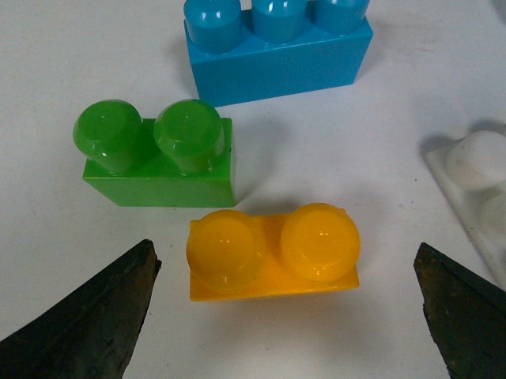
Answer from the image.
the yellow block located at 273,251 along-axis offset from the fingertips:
11 millimetres
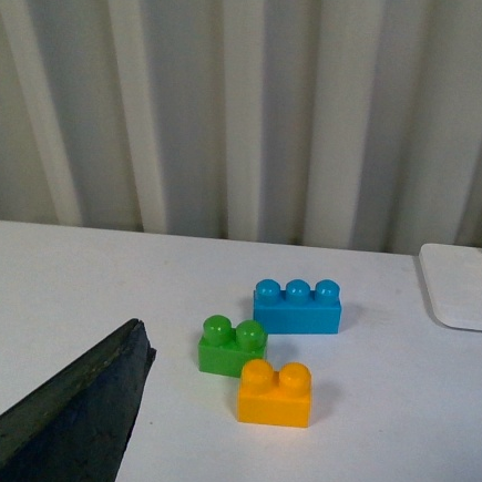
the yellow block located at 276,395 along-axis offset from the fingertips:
193 millimetres
